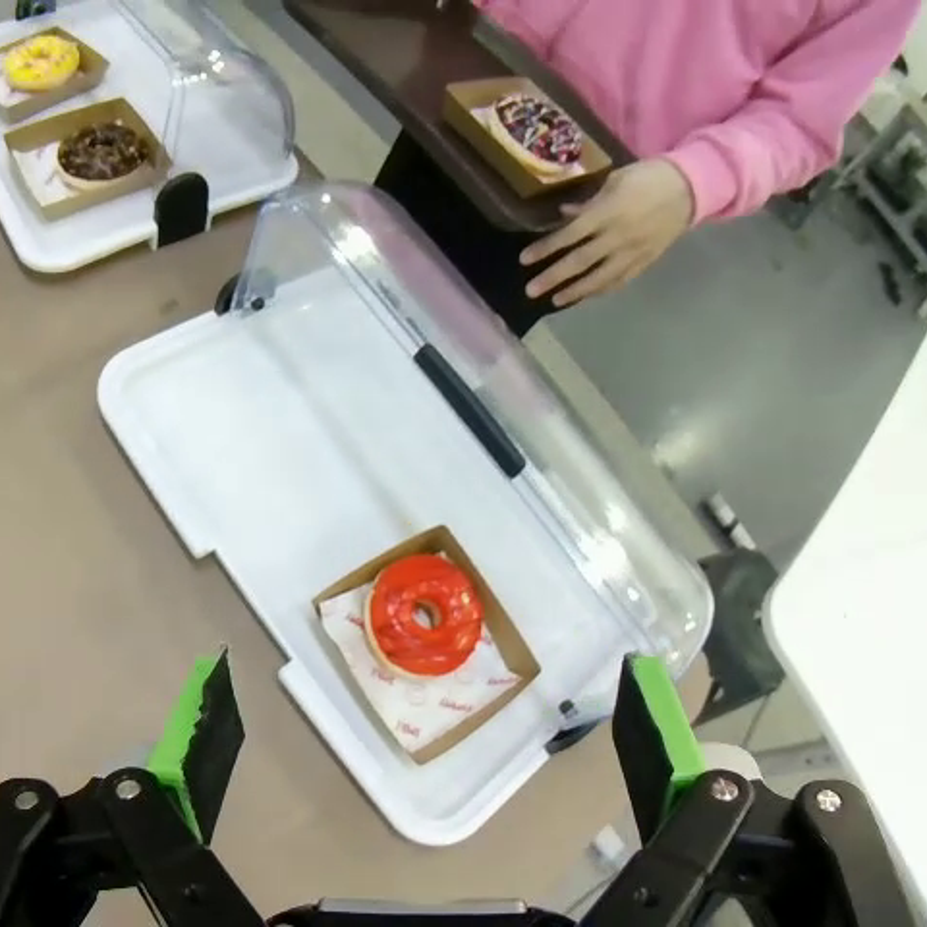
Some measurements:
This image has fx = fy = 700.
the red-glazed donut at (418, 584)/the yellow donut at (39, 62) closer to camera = The red-glazed donut.
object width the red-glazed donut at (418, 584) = 8.9 centimetres.
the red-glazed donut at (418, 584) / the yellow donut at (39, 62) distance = 70.6 centimetres.
